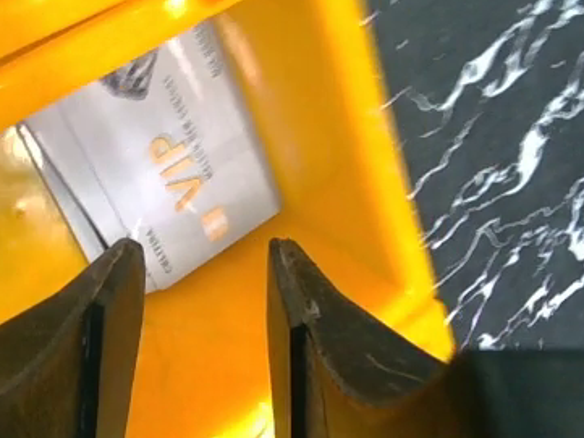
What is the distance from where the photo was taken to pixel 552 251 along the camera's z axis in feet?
1.26

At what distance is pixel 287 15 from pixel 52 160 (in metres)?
0.08

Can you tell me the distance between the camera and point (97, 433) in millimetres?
107

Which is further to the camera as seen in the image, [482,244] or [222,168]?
[482,244]

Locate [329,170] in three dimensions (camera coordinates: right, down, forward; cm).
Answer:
(1.0, -1.4, 20.6)

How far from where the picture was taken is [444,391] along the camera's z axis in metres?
0.04

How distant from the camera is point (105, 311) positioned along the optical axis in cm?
10.9

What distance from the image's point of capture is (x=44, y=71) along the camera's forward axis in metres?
0.13

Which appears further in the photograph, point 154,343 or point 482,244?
point 482,244

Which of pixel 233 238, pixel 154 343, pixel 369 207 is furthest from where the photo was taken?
pixel 233 238

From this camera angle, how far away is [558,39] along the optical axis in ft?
1.08

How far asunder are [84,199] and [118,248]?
8.2cm

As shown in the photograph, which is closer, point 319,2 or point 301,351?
point 301,351

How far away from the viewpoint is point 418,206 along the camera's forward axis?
31.5 centimetres

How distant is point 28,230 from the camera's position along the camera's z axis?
213mm

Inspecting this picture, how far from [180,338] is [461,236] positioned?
0.550 ft

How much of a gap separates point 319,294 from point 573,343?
1.194ft

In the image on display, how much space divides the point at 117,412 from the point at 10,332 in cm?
4.0

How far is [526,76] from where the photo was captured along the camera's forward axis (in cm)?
32.7

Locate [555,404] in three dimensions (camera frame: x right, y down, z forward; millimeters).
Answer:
(12, 9, 34)

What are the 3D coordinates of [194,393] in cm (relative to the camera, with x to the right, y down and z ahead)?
(-2.8, 4.9, 20.1)

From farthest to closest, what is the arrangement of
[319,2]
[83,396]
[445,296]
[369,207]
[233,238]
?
[445,296] > [233,238] > [369,207] > [319,2] > [83,396]

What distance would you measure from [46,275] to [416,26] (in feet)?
0.56
